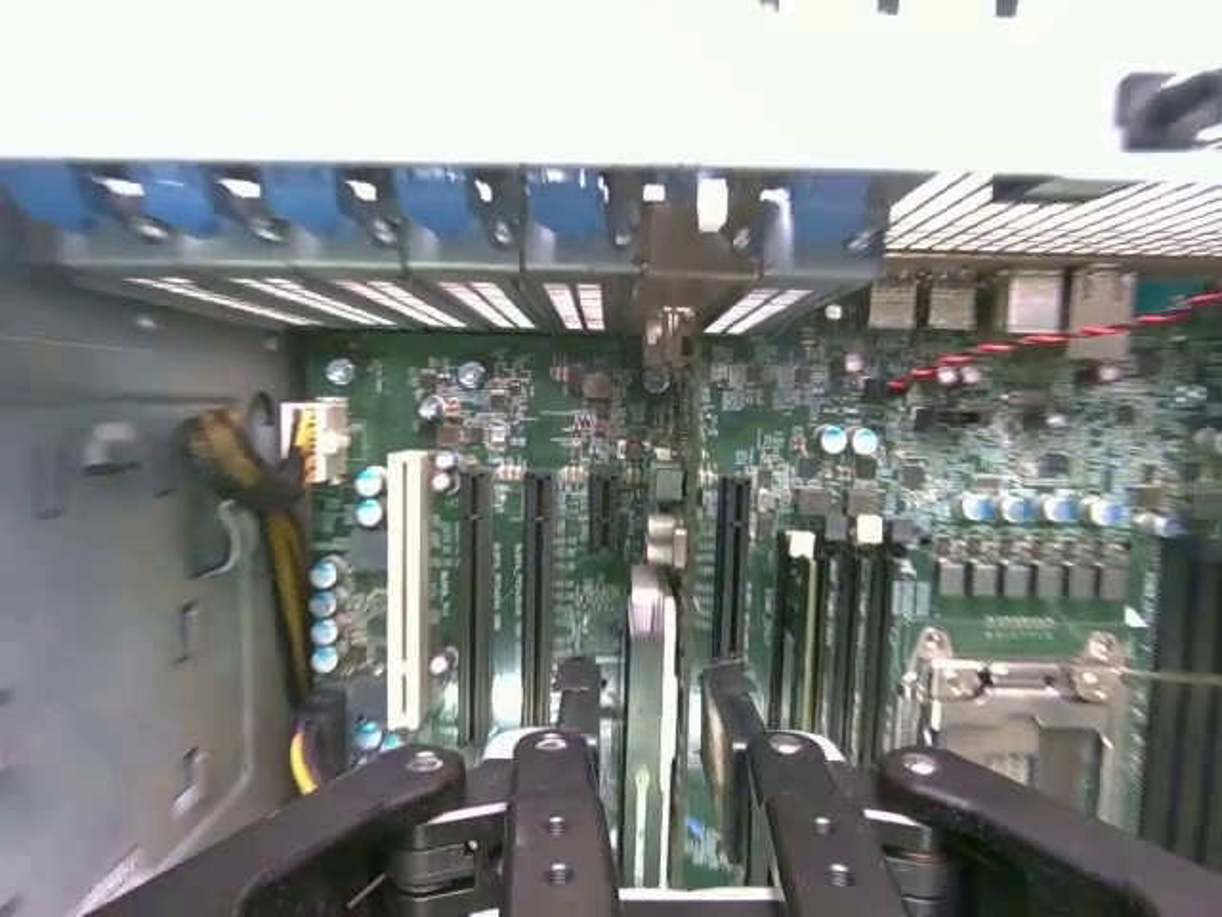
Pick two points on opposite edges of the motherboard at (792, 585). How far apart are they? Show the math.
True size ≈ 27.2 cm
Endpoints: (314, 625), (1159, 556)
Size in the image = √((1159 - 314)² + (625 - 556)²) = 848 px
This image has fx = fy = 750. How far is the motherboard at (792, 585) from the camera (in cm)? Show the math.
Distance = focal length × true size / size in the image = 750 × 27.2 / 848 = 24.1 cm
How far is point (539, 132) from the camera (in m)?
0.088
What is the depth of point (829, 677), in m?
0.242
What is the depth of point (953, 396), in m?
0.235
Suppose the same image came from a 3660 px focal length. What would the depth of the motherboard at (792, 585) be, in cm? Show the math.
Distance = focal length × true size / size in the image = 3660 × 27.2 / 848 = 117.4 cm
